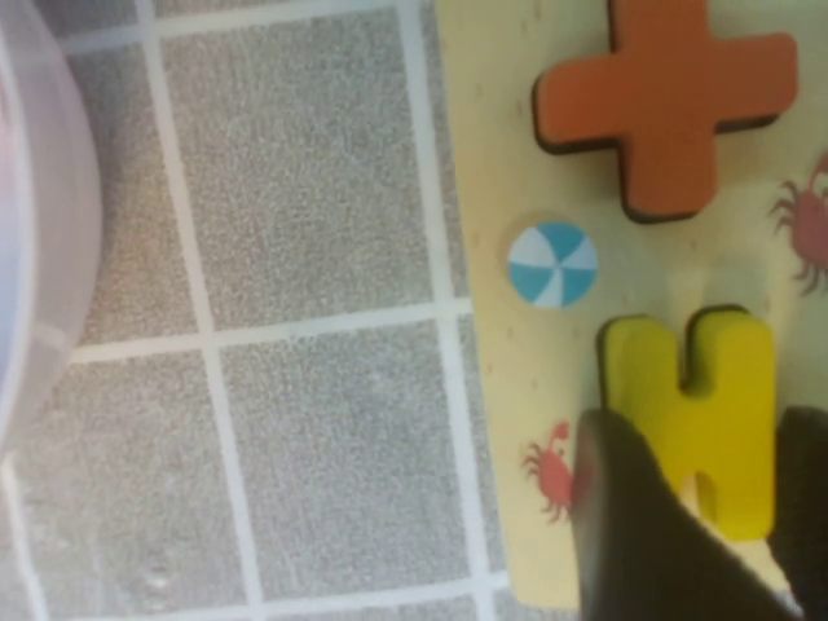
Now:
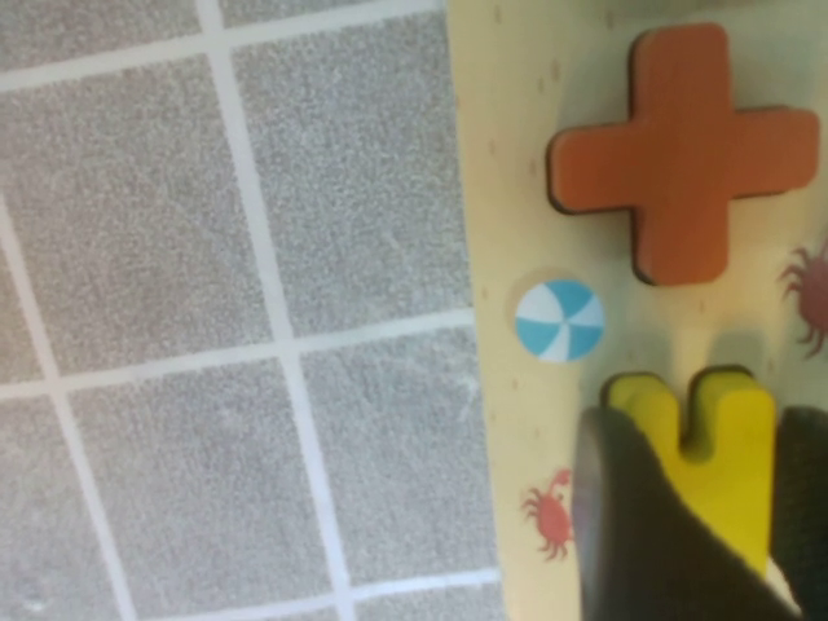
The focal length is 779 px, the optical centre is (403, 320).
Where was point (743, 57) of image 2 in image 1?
out of view
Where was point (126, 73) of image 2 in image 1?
[314, 21]
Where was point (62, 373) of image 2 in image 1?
[217, 327]
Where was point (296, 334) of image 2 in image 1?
[457, 294]
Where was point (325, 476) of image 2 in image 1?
[474, 450]
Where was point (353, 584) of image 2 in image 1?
[492, 569]
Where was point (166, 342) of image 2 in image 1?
[323, 299]
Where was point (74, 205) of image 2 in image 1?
[248, 153]
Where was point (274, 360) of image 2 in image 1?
[431, 322]
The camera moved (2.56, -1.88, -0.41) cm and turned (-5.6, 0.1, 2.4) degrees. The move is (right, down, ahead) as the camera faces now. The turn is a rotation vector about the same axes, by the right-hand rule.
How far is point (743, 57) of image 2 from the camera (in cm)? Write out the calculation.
Match in image 1: out of view, so can't triangulate
Estimated depth ≈ 10.8 cm
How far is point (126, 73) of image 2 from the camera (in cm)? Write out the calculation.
Match in image 1: (314, 21)
Lens distortion: small
Without the rotation = (314, 21) rotated by (5.6, -0.1, -2.4) degrees = (294, -66)
Shift in x = 294 - 126 = 168 px
Pixels from centre = 294 - 403 = -109 px
Depth = (focal length · move right - pixels from centre · move ahead) / shift = (779 · 2.56 - (-109) · (-0.41)) / 168 = (1994.24 - 44.69) / 168 = 1949.55 / 168 = 11.6 cm
